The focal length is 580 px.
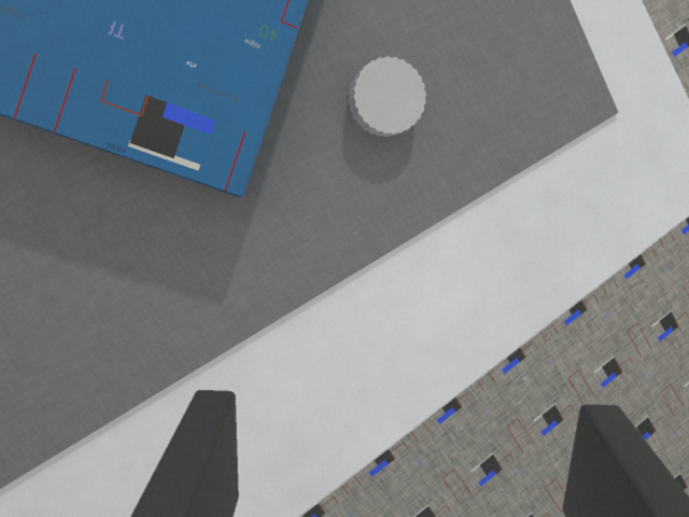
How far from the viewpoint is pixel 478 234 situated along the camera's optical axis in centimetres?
31.9

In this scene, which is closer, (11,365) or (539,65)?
(11,365)

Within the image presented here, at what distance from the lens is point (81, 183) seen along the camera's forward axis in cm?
26.9

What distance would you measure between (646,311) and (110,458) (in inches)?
54.34

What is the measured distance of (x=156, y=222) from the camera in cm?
27.8

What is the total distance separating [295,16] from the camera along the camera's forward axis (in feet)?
0.851

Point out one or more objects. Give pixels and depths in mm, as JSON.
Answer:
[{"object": "cap", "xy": [387, 96], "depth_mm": 286}]

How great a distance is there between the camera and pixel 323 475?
1.019ft

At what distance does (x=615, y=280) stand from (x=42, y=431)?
1330mm

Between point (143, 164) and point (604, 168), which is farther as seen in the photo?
point (604, 168)

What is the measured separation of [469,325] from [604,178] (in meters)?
0.117

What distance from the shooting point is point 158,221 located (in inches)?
10.96

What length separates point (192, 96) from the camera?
0.828 ft

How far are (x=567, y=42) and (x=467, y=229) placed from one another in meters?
0.118

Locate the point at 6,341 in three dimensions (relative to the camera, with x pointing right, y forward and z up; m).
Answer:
(-0.155, 0.268, -0.038)

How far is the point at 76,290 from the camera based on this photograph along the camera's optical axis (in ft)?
0.896

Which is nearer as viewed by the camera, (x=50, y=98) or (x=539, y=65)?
(x=50, y=98)

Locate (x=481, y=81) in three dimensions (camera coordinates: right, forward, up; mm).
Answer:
(74, 309, 95)
